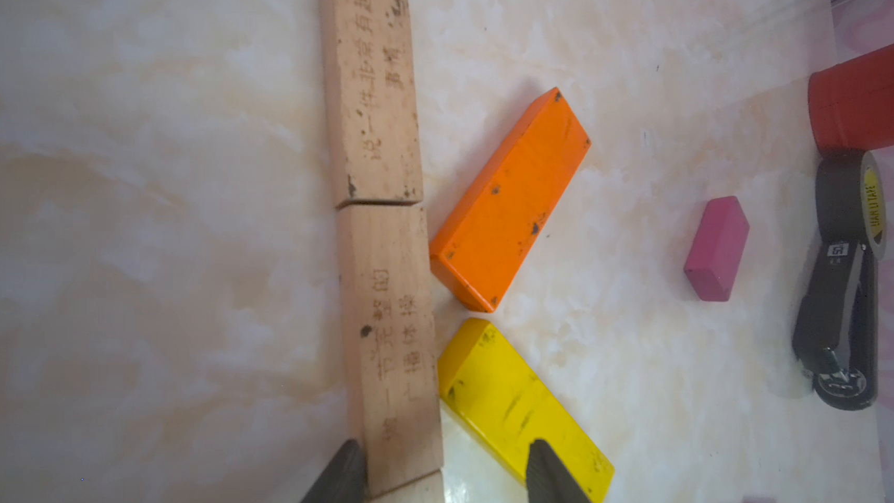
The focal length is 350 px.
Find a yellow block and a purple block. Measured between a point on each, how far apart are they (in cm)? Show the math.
Yellow block: at (493, 389), depth ≈ 11.7 cm
Purple block: at (712, 261), depth ≈ 20.4 cm
Offset across the image ≈ 14.5 cm
Depth offset = 20.4 - 11.7 = 8.7 cm
Distance = √(offset across the image² + depth offset²) = √(14.5² + 8.7²) = 16.9 cm
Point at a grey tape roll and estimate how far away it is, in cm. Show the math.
Position in the image: (847, 180)
Edge pixels: (848, 152), (852, 240)
Apparent span = √((852 - 848)² + (240 - 152)²) = 88 px
True span ≈ 8.4 cm
Distance = focal length × true span / apparent span = 350 × 8.4 / 88 = 33.4 cm
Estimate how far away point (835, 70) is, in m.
0.353
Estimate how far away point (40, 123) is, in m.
0.077
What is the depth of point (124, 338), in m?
0.082
